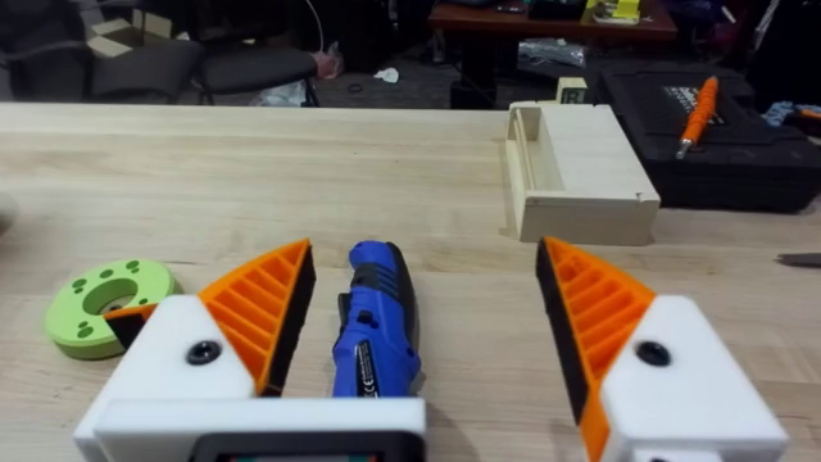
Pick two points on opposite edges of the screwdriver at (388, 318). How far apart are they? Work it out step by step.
Real size ≈ 5.3 cm
Edges: (340, 318), (416, 318)
Size in the image = 416 - 340 = 76 px
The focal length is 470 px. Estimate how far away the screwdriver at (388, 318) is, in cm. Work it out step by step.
Depth = focal length * real size / size in the image = 470 * 5.3 / 76 = 32.8 cm
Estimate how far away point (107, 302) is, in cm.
37.6
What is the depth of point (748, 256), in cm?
41.2
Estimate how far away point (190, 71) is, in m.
1.861
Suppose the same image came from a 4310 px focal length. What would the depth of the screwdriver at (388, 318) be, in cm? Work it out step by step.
Depth = focal length * real size / size in the image = 4310 * 5.3 / 76 = 300.6 cm
